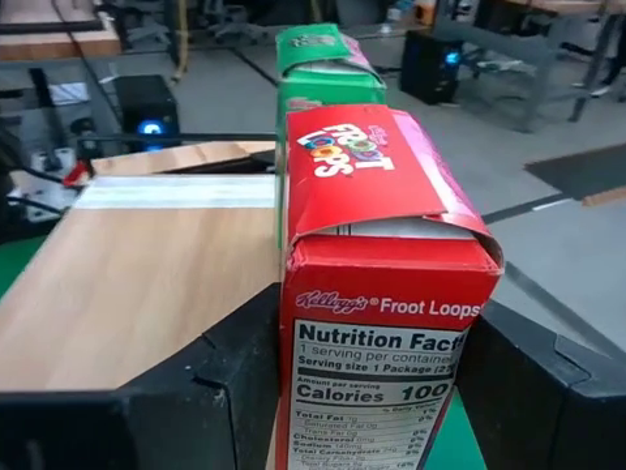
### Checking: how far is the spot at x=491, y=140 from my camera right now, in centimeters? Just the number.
277.1

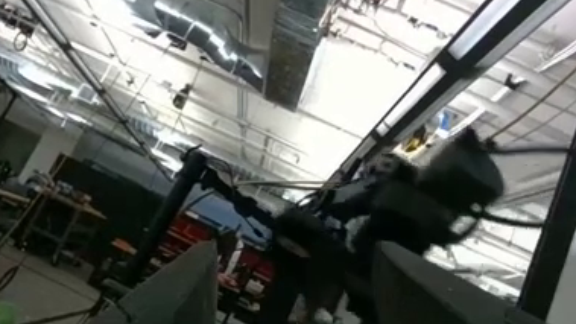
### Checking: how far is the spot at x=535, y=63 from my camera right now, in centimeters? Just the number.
317.6

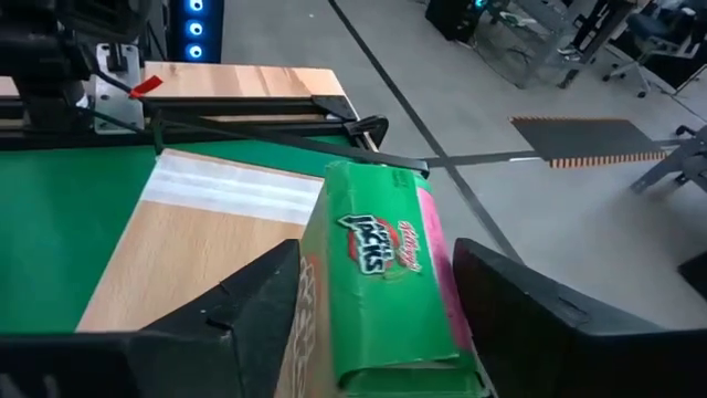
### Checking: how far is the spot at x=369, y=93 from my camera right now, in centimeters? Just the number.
223.4

